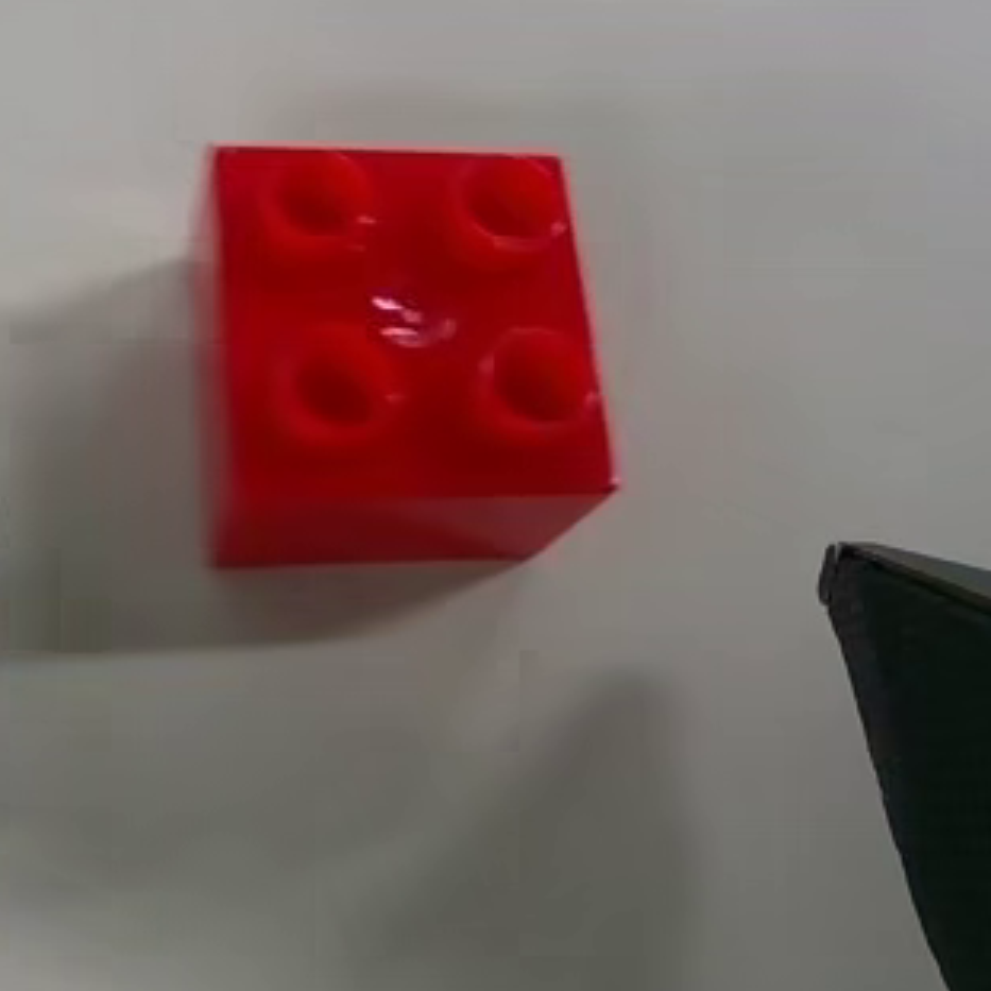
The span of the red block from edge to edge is 3.0cm.
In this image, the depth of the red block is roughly 9.8cm.
